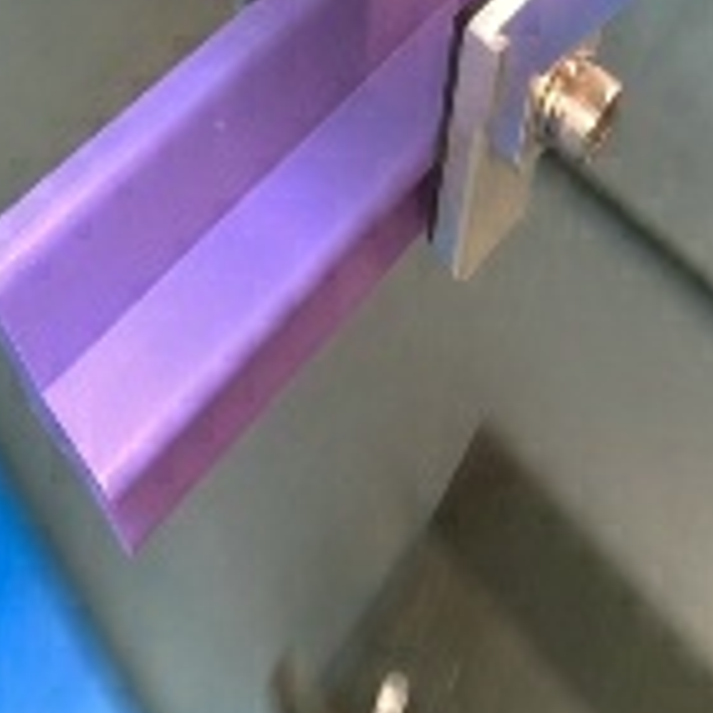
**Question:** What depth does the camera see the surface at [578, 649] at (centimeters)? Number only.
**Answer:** 28.2

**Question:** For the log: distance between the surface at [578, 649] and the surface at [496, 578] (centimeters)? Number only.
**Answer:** 3.2

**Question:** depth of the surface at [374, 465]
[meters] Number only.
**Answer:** 0.323

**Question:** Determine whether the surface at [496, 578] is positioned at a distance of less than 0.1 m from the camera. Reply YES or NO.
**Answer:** NO.

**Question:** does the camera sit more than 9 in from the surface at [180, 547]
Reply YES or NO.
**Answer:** YES.

